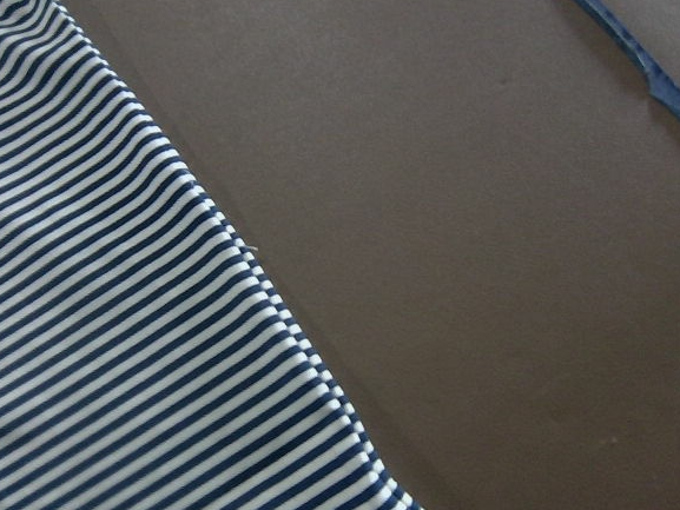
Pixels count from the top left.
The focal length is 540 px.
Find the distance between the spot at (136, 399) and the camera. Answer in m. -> The camera is separated from the spot at (136, 399) by 0.185 metres.
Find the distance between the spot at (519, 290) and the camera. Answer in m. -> The camera is separated from the spot at (519, 290) by 0.184 metres.
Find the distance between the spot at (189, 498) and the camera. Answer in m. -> The camera is separated from the spot at (189, 498) by 0.173 metres.
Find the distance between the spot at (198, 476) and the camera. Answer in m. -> The camera is separated from the spot at (198, 476) by 0.174 metres.
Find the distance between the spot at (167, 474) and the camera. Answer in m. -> The camera is separated from the spot at (167, 474) by 0.176 metres.
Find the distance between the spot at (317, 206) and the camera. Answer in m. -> The camera is separated from the spot at (317, 206) by 0.198 metres.
